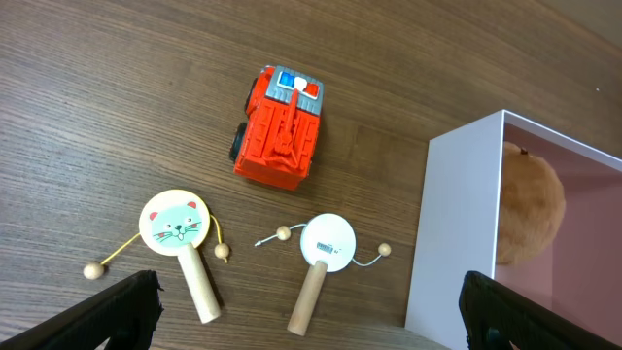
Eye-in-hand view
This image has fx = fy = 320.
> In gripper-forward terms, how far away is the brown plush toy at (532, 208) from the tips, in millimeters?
141 mm
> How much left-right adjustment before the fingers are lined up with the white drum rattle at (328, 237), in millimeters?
right by 15 mm
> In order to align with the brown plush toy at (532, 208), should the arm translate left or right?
right
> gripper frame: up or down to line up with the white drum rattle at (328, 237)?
down
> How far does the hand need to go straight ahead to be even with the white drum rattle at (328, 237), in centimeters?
15.1 cm
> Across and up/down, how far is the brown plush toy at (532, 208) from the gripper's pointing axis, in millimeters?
right by 175 mm and down by 60 mm
